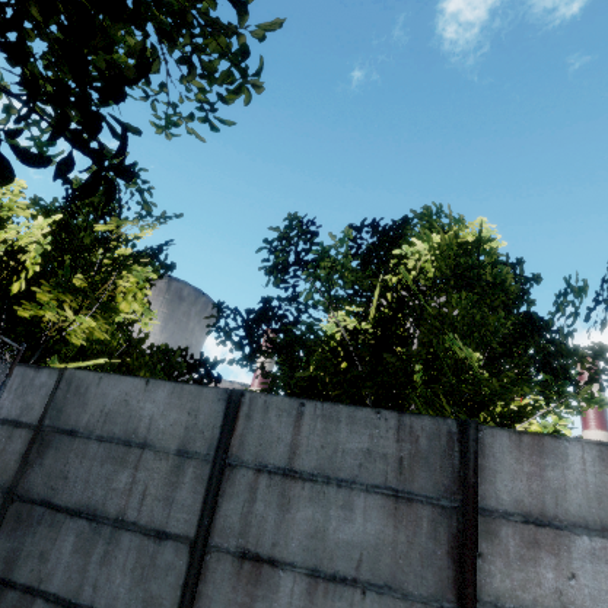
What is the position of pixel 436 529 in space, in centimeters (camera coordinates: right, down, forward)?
(140, 242, 512)

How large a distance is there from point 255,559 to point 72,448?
2970 millimetres

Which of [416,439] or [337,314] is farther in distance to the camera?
[337,314]

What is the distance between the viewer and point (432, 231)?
1310 centimetres

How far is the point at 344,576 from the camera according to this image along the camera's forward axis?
5.04 meters

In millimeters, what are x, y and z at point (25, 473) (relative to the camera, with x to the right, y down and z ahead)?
(-3865, 2351, 6162)

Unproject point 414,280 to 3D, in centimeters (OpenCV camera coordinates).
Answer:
(273, -57, 1197)

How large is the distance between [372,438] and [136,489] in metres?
3.06

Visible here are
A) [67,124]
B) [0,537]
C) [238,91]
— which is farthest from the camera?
[0,537]

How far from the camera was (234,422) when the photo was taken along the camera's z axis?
19.6 ft

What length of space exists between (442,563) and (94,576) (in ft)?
13.2

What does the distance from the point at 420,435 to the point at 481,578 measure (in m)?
1.50

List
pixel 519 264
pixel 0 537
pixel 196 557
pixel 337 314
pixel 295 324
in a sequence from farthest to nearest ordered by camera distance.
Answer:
1. pixel 519 264
2. pixel 295 324
3. pixel 337 314
4. pixel 0 537
5. pixel 196 557

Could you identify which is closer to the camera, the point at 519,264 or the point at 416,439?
the point at 416,439

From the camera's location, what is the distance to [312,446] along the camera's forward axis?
5.72 meters

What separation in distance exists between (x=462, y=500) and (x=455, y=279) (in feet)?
21.6

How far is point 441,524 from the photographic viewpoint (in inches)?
202

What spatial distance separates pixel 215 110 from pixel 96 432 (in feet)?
15.2

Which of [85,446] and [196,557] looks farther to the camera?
[85,446]

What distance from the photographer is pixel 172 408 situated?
20.5 feet

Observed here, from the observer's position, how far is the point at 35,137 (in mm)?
3885

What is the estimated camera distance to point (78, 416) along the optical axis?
21.1ft

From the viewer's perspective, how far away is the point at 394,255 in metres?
12.0
